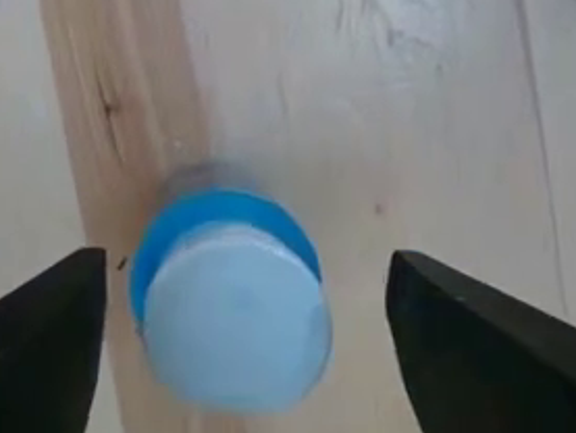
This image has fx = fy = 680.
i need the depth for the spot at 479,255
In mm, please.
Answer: 207
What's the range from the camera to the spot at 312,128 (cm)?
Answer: 19.3
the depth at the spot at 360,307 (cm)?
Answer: 20.4
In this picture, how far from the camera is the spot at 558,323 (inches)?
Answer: 3.3
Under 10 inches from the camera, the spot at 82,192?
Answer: Yes
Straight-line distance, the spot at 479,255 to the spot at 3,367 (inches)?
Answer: 6.5
